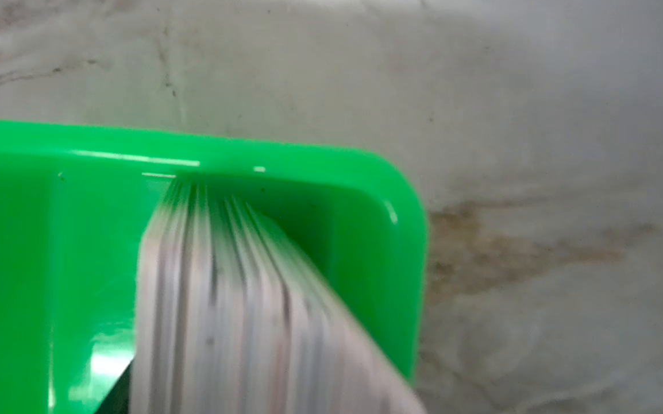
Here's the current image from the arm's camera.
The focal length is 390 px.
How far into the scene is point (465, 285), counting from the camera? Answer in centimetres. 10.2 centimetres.
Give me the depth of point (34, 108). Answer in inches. 3.9 inches.
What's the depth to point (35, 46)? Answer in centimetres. 9.6 centimetres.
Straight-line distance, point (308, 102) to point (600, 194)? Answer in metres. 0.065 metres.
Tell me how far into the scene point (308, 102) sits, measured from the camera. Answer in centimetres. 9.7 centimetres.
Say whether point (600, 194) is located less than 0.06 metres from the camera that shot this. No.
